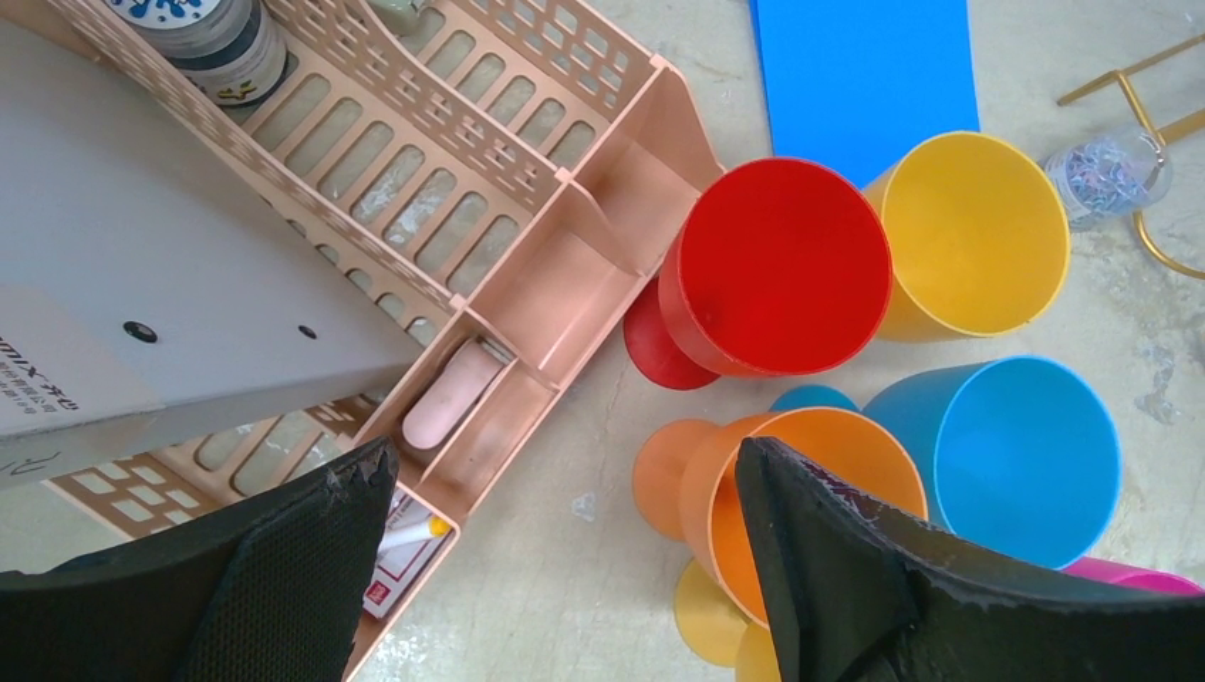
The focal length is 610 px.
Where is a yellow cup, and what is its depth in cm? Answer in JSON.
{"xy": [964, 199], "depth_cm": 27.5}
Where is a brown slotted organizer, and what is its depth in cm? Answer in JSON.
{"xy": [479, 155], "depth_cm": 34.8}
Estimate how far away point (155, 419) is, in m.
0.141
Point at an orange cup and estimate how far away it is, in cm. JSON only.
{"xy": [888, 479], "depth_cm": 23.4}
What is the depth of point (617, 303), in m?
0.352
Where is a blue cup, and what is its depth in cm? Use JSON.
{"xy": [1002, 425], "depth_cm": 27.6}
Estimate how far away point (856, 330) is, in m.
0.232
